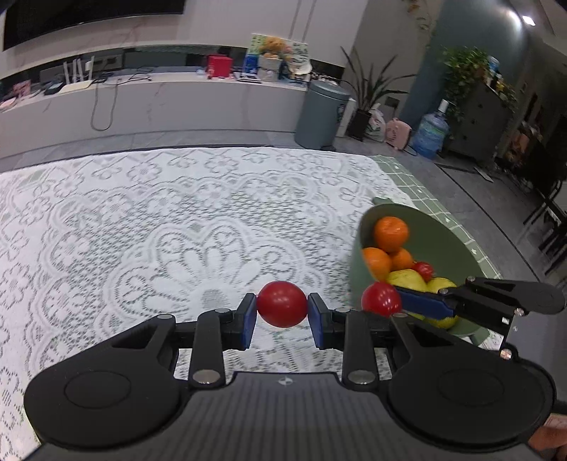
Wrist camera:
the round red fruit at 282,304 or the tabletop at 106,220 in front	the round red fruit
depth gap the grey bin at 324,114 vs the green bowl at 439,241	104.1 centimeters
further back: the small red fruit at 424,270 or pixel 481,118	pixel 481,118
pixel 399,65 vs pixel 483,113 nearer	pixel 399,65
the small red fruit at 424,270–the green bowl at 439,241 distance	7.3 centimeters
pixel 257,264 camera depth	31.5 centimeters
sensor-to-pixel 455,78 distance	179.1 centimeters
